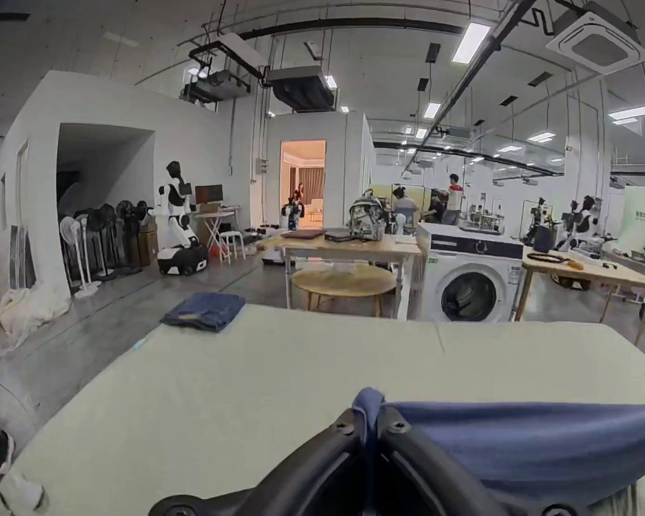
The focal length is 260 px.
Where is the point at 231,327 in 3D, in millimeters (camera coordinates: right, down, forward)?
(-318, 230, 860)

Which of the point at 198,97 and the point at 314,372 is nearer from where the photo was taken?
the point at 314,372

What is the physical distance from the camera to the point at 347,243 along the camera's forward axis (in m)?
1.552

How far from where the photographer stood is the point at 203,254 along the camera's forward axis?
11.683 ft

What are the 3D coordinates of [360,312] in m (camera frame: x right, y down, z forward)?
(0.316, 0.462, 2.195)

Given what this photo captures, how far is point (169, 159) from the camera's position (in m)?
4.309

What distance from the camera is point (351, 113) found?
5.742 m

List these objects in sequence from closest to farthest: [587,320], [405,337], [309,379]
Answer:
[309,379] < [405,337] < [587,320]

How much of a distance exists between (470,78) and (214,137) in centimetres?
543.3

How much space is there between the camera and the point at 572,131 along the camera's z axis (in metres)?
3.978

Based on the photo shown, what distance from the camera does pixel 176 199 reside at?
3237mm

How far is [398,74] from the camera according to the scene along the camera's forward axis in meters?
6.832

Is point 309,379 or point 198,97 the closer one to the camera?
point 309,379

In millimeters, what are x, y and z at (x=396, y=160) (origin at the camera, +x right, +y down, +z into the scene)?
(2195, -3120, 7738)

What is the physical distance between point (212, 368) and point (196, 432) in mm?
220

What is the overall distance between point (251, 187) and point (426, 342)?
18.960 feet

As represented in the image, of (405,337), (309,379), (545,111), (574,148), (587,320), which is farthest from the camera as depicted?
(545,111)

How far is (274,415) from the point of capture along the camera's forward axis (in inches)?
19.27

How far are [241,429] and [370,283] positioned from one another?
1.421 m

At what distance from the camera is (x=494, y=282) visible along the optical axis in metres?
1.285

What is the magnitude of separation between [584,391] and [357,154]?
6.208m

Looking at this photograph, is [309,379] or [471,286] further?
[471,286]

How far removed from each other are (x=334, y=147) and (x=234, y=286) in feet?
14.293
